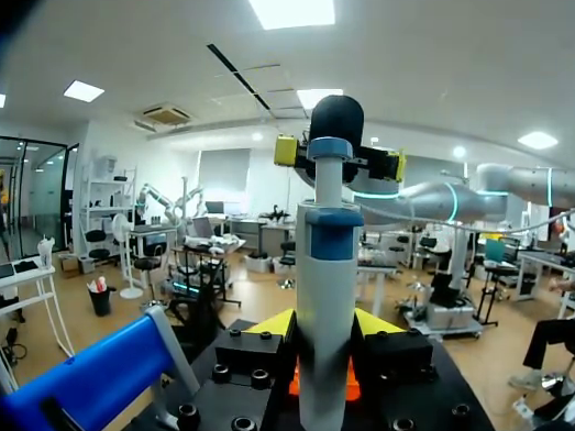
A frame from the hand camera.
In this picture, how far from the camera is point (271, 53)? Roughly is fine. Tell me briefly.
1.9 metres from the camera.

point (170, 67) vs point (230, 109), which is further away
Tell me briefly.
That's point (230, 109).

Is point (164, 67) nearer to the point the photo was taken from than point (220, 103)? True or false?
true

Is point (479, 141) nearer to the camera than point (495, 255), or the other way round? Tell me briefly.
Point (495, 255) is closer.

